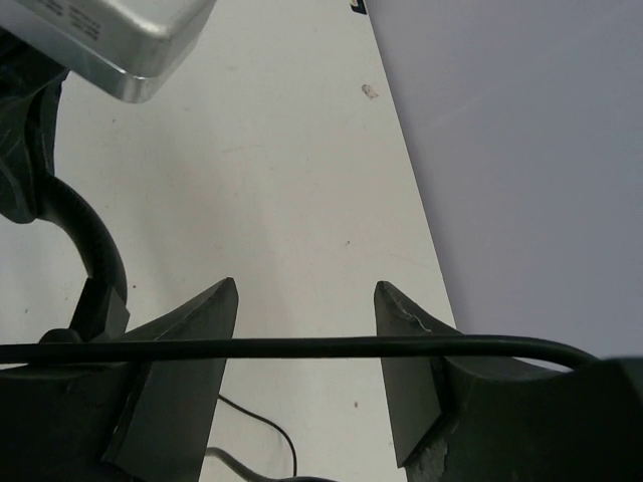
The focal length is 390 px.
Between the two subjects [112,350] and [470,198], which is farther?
[470,198]

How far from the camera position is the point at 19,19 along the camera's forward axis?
3.44 inches

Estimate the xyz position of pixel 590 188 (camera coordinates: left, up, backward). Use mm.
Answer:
(-310, 68, -450)

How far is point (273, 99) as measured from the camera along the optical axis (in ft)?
1.721

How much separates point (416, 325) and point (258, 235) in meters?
0.380

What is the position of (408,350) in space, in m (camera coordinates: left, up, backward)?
(-0.018, -0.022, -0.083)

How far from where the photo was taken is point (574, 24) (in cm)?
44.4

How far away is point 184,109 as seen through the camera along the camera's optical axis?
452 mm

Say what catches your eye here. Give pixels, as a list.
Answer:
- cord (301, 348)

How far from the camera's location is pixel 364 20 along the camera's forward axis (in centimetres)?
66.8

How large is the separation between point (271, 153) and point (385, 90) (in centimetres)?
26.6

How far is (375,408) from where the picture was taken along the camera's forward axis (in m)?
0.494

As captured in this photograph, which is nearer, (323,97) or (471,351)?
(471,351)

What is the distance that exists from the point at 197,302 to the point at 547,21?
54.5cm

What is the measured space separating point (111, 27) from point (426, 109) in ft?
1.977

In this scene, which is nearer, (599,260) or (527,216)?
(599,260)

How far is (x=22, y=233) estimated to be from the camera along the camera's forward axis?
0.342 meters

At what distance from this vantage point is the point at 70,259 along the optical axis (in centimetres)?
35.7
